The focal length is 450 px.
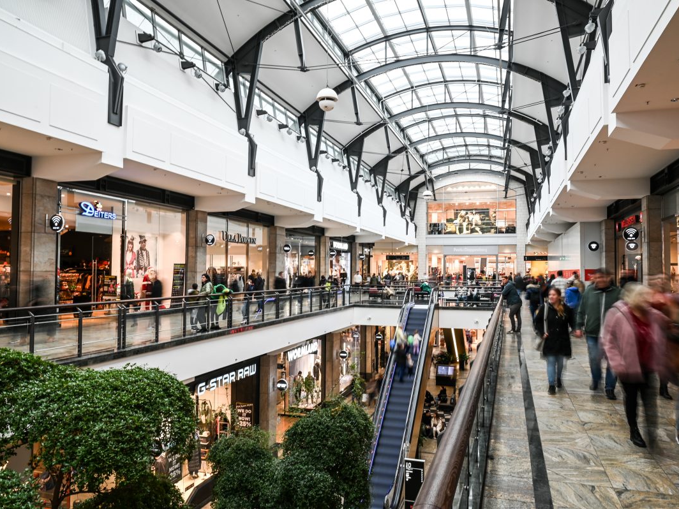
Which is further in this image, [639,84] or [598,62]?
[598,62]

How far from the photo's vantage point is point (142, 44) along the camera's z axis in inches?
471

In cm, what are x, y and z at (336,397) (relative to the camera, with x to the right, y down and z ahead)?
(-6, 340, 1060)

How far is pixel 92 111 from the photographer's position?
9.33 metres

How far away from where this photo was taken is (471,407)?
73.2 inches

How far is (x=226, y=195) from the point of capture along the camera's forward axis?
48.4 feet

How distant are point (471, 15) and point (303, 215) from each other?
10337mm

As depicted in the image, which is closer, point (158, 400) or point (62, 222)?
point (158, 400)

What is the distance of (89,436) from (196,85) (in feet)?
40.4

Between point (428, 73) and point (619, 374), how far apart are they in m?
21.1

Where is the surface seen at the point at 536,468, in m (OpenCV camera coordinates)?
(1.43, 1.55, 3.20)

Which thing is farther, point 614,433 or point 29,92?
point 29,92

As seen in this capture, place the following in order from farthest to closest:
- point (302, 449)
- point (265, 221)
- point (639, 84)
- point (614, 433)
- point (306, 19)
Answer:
point (265, 221) > point (306, 19) > point (302, 449) > point (639, 84) > point (614, 433)

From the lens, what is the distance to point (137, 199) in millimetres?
13100

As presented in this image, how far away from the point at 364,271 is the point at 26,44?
28.7m

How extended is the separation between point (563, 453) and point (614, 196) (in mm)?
9353

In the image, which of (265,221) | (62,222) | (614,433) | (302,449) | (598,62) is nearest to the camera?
(614,433)

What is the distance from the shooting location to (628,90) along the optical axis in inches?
218

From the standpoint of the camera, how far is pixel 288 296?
1411 cm

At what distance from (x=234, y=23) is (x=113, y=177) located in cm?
619

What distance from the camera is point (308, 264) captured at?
80.8 feet

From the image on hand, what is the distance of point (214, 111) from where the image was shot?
1454 centimetres

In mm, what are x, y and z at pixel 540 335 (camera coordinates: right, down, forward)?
(2908, 1165, 6380)
